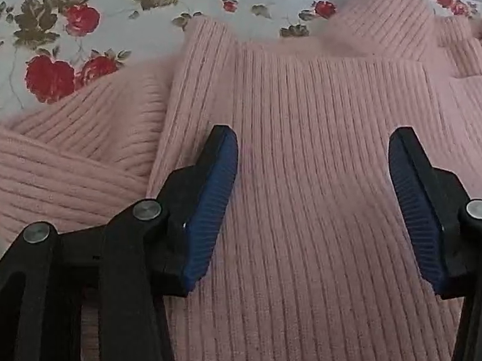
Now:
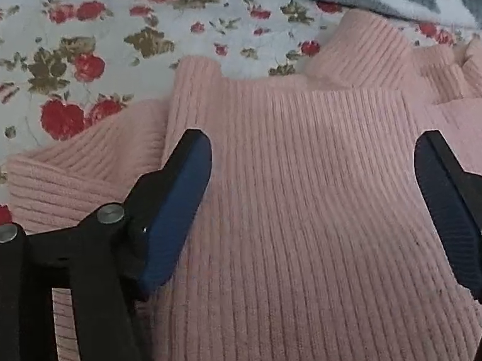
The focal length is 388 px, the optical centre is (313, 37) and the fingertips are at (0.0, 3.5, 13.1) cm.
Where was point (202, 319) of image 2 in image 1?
[208, 323]
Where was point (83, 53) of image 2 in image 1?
[76, 4]
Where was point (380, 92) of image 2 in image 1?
[401, 63]
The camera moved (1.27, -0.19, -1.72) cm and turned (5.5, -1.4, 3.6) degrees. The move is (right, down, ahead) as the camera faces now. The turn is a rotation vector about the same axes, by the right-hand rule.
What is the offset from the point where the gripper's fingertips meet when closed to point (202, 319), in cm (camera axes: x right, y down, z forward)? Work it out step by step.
In image 1: (208, 323)
Lens distortion: large, but it mostly cancels out here
With the camera's turn undone = (208, 323) rotated by (-5.5, 1.4, -3.6) degrees = (231, 389)
Shift in y = 389 − 319 = 70 px
Pixels from centre = 389 − 37 = 352 px
Depth = (focal length × move down − pixels from centre × move ahead) ÷ shift = (388 × (-0.19) − 352 × (-1.72)) ÷ 70 = (-73.72 − (-605.44)) ÷ 70 = 531.72 ÷ 70 = 7.6 cm
Right of the camera ≈ -2.8 cm
Down from the camera ≈ 7.1 cm
From the fingertips = (right, down, depth) − fingertips = (-2.8, 7.1, 7.6) − (0.0, 3.5, 13.1) = (-2.8, 3.6, -5.5) cm
Would closing now pinch that exact spot? no
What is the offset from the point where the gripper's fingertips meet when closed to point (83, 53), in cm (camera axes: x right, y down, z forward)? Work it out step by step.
In image 1: (76, 4)
Lens distortion: too large to triangulate
Depth ≈ 17.5 cm
Right of the camera ≈ -11.9 cm
Down from the camera ≈ 0.8 cm
From the fingertips = (right, down, depth) − fingertips = (-11.9, 0.8, 17.5) − (0.0, 3.5, 13.1) = (-11.9, -2.7, 4.4) cm
Would closing now pinch that exact spot? no
